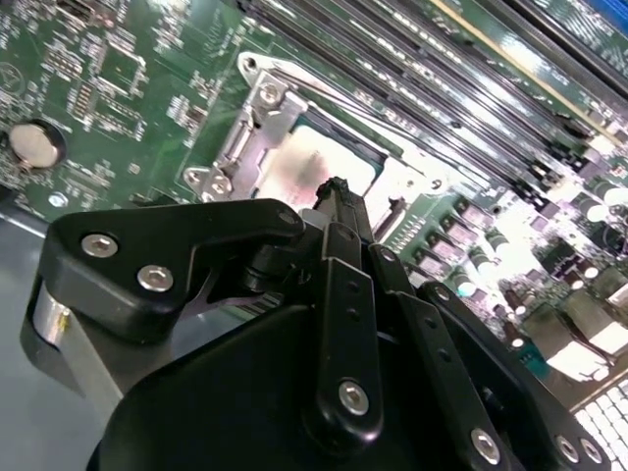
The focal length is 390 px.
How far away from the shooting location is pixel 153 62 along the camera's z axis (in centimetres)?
15.7

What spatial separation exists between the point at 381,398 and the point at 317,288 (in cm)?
3.2

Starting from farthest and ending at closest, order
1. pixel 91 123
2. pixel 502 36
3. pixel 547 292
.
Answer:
pixel 547 292
pixel 91 123
pixel 502 36

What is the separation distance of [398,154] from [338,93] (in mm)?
37

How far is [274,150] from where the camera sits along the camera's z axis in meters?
0.165

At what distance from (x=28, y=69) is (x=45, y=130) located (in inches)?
0.97

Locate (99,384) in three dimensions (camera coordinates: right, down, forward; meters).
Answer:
(-0.038, 0.027, 0.068)

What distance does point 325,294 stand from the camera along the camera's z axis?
0.088 m

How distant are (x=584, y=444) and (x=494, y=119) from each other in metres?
0.121

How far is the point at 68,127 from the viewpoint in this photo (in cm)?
17.2

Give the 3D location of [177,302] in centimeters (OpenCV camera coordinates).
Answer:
(-2.5, 1.3, 7.2)

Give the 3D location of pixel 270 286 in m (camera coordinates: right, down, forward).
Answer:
(-0.012, 0.016, 0.113)

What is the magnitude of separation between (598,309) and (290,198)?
0.507 ft

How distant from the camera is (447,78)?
153 millimetres

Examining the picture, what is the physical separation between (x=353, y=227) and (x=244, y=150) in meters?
0.062

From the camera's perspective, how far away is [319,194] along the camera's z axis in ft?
0.535

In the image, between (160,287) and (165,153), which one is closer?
(160,287)

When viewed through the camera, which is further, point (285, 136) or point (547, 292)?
point (547, 292)

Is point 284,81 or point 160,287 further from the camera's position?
point 284,81

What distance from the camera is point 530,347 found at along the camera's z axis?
0.704 feet

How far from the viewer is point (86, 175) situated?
18.2cm

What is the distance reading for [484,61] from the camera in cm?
15.0

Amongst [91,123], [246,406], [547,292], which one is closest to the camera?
[246,406]
